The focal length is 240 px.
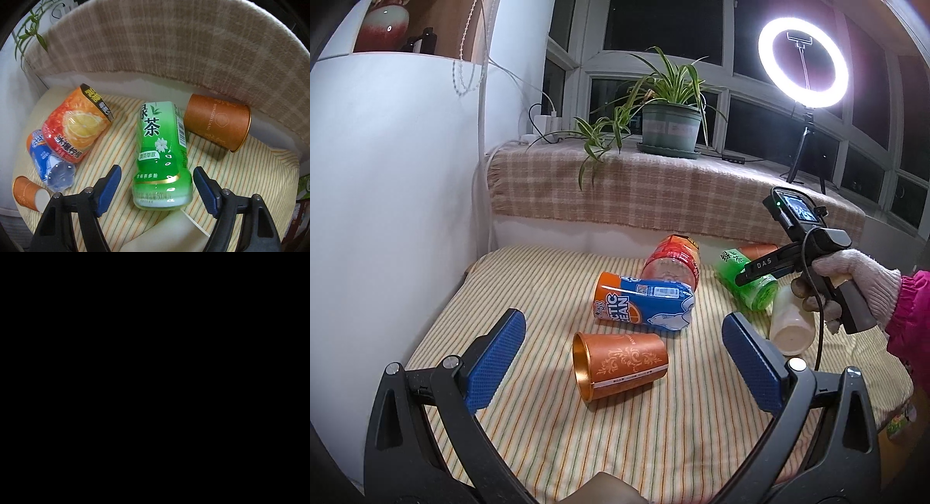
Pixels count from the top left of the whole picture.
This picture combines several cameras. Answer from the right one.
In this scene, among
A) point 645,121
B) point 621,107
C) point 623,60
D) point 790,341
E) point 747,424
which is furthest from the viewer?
point 623,60

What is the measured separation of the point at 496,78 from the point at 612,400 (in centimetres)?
60.6

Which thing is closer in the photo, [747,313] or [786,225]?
[786,225]

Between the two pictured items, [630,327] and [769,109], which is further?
[769,109]

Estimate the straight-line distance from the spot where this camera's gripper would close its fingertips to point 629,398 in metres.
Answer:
0.152

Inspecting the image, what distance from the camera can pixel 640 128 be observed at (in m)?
1.109

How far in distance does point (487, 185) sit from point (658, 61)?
98.3 cm

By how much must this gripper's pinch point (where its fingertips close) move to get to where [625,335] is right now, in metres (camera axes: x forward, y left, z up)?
(0.098, -0.005, -0.055)

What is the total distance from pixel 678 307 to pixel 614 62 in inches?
44.43

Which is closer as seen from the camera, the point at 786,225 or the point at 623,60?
the point at 786,225

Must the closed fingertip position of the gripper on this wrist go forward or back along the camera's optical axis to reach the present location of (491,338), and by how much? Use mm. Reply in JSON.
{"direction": "back", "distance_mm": 51}

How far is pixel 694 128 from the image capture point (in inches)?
18.18

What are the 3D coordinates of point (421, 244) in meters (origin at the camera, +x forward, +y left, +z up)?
(0.283, 0.322, 0.001)

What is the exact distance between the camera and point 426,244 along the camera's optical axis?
29.7 cm

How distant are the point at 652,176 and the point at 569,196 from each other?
0.518 ft

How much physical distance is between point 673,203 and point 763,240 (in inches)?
8.51

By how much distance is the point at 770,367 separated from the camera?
0.213ft

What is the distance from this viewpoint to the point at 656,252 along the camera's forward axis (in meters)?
0.343

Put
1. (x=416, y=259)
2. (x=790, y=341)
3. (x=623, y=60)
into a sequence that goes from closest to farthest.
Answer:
(x=790, y=341)
(x=416, y=259)
(x=623, y=60)

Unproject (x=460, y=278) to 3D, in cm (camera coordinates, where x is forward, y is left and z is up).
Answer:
(39.8, 32.4, -6.8)

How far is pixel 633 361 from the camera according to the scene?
0.657ft

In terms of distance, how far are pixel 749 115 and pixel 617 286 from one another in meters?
1.191

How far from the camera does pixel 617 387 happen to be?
19.0 centimetres

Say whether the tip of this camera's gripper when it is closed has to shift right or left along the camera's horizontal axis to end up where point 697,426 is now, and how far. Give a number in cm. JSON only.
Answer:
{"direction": "right", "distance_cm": 7.9}

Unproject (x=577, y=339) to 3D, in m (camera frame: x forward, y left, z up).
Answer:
(0.228, 0.046, -0.096)

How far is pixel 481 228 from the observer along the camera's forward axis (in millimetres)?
450

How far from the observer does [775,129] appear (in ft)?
3.211
